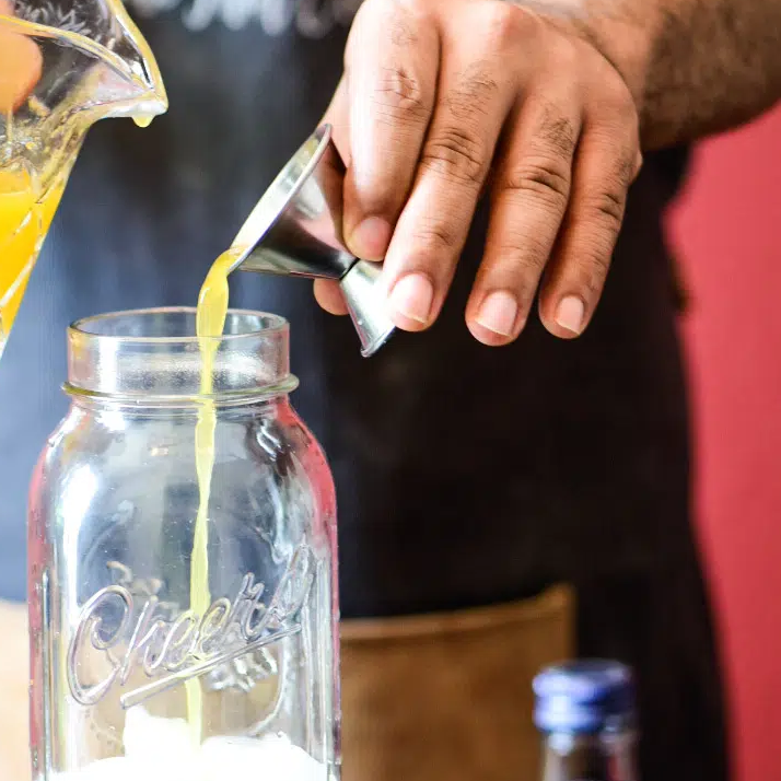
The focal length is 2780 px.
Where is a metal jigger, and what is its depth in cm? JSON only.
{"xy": [314, 236], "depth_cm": 82.5}
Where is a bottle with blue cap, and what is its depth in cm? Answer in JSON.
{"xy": [585, 726], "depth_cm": 91.5}
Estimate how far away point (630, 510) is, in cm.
129.2
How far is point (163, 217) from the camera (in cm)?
123.2
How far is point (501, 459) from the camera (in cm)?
126.2
